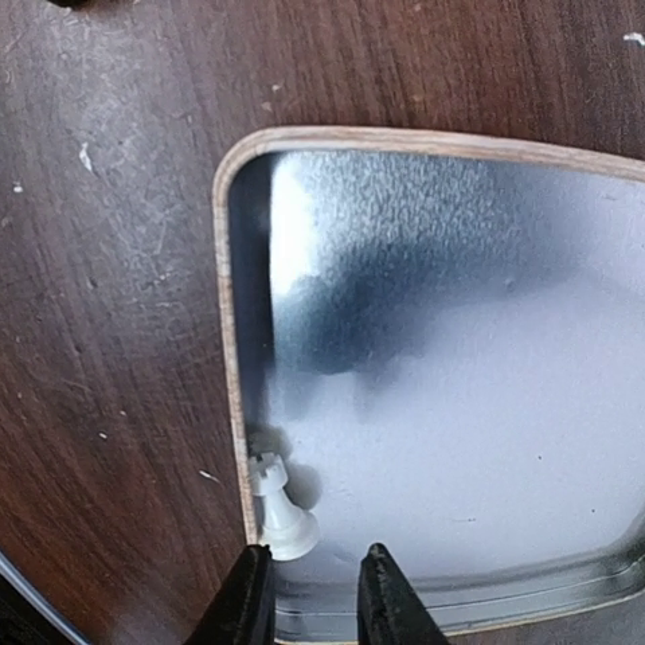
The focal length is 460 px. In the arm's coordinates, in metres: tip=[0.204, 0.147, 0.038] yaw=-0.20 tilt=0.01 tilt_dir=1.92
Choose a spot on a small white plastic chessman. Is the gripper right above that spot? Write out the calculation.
Small white plastic chessman: at (290, 530)
Going straight down, the gripper lands at: (314, 475)
Error right in the image ≈ -0.007 m
Error up in the image ≈ -0.012 m
Image right, in the arm's axes = (cos(yaw), sin(yaw)) = (cos(-0.20), sin(-0.20)) = (0.980, -0.199)
Image up, in the arm's axes = (-sin(yaw), cos(yaw)) = (0.199, 0.980)
Move = error right × image right + error up × image up = -0.007 × (0.980, -0.199) + (-0.012) × (0.199, 0.980) = (-0.009, -0.010) m
Target = tip + move = (0.204, 0.147) + (-0.009, -0.010) = (0.195, 0.137) m
Distance to move = √((-0.009)² + (-0.010)²) = 0.013 m
Lined up (within 0.02 m)? 0.013 < 0.02, so yes
